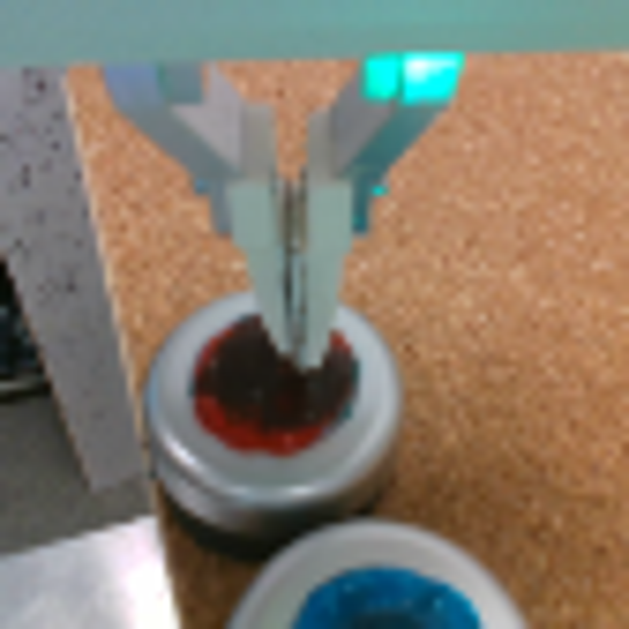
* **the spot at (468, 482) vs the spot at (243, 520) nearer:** the spot at (243, 520)
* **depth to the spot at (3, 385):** 177.1 centimeters
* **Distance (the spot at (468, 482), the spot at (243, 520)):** 7.2 centimeters
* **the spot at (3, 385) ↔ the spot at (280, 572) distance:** 175.0 centimeters
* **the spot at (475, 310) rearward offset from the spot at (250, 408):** 7.8 centimeters
